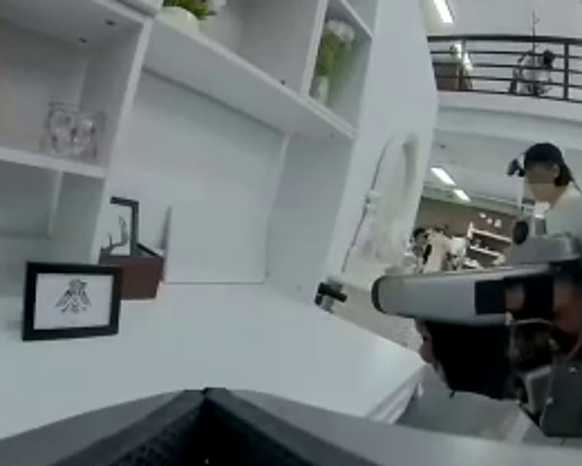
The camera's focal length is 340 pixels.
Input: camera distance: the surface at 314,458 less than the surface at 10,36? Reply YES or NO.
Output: YES
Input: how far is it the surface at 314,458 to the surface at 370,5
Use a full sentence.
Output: The surface at 314,458 and the surface at 370,5 are 119.5 centimetres apart.
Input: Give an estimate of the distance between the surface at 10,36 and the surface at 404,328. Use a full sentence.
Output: The real-world distance between the surface at 10,36 and the surface at 404,328 is approximately 163.6 centimetres.
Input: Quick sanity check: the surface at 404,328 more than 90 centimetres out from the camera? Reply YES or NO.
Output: YES
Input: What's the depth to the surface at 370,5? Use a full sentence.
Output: The z-distance from the camera to the surface at 370,5 is 96.2 centimetres.
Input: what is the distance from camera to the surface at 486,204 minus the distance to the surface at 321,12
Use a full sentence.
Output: In this image, the surface at 486,204 is behind the surface at 321,12 by roughly 441.2 centimetres.
